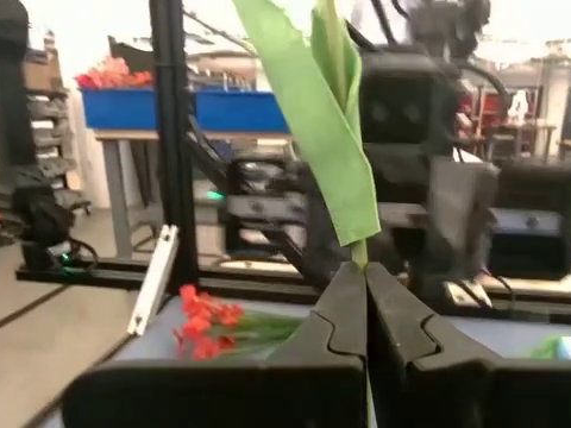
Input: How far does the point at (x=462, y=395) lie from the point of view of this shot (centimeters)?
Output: 4 cm.
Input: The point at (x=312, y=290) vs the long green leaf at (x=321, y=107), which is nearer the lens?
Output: The long green leaf at (x=321, y=107).
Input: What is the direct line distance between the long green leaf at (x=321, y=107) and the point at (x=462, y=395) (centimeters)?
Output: 8 cm.
